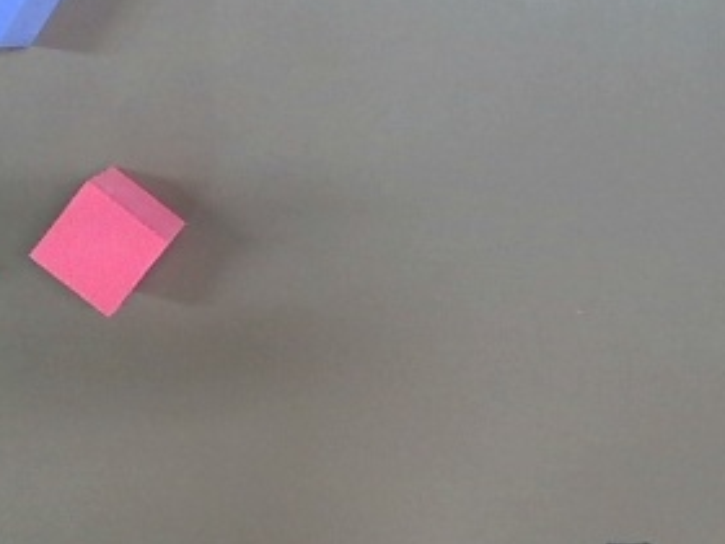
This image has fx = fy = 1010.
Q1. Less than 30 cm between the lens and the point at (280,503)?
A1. no

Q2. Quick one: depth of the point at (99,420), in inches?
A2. roughly 27.0 in

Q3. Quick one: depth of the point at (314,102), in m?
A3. roughly 0.633 m

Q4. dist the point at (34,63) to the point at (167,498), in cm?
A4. roughly 30.4 cm

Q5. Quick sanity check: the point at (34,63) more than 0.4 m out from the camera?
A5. yes

